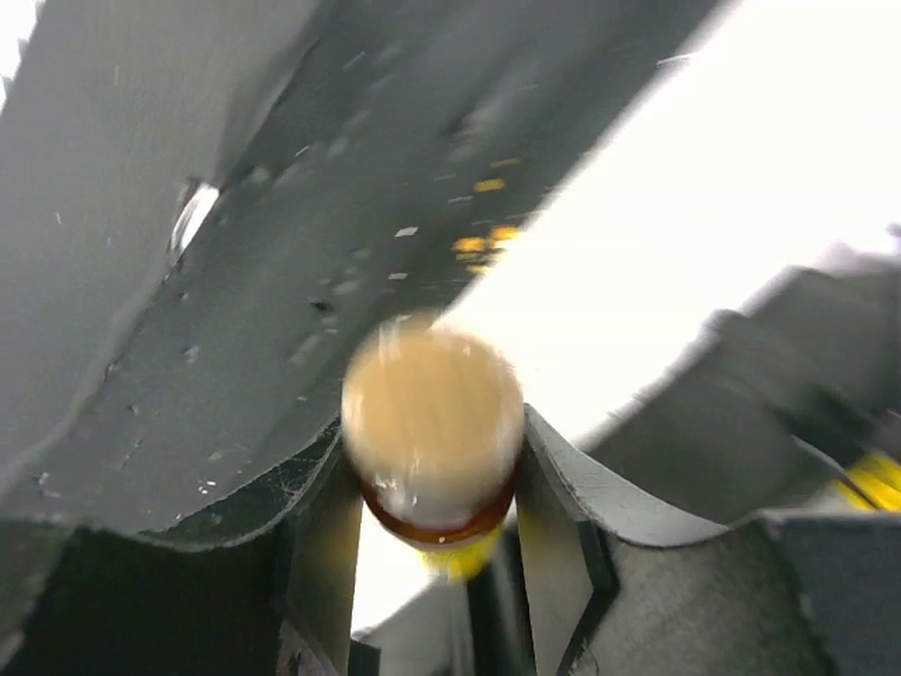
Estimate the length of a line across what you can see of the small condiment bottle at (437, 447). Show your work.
Physical span: about 3.5 cm
Edge pixels: (347, 447), (520, 447)
Apparent span = 520 - 347 = 173 px
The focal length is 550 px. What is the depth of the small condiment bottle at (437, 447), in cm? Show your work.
Depth = focal length * physical span / apparent span = 550 * 3.5 / 173 = 11.1 cm
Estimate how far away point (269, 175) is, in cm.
15.9
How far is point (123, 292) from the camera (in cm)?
17.2
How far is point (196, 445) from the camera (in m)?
0.211
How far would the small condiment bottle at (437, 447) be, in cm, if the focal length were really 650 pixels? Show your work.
Depth = focal length * physical span / apparent span = 650 * 3.5 / 173 = 13.2 cm
